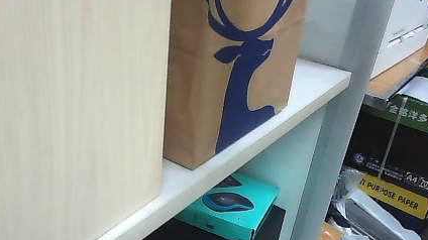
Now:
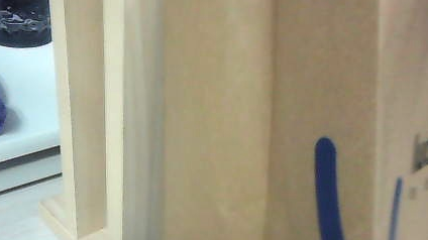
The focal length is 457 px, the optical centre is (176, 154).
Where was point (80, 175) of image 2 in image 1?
out of view
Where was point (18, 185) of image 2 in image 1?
out of view
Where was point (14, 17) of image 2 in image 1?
out of view
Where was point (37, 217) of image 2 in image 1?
out of view
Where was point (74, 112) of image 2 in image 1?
out of view
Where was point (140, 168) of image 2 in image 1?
out of view
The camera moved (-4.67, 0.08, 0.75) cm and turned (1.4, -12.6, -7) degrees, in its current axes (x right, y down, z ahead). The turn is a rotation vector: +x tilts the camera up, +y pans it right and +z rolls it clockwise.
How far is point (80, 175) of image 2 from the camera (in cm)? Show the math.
Same point in image 1: out of view, so can't triangulate
Estimated depth ≈ 30.2 cm
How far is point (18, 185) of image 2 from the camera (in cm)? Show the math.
Same point in image 1: out of view, so can't triangulate
Estimated depth ≈ 38.8 cm
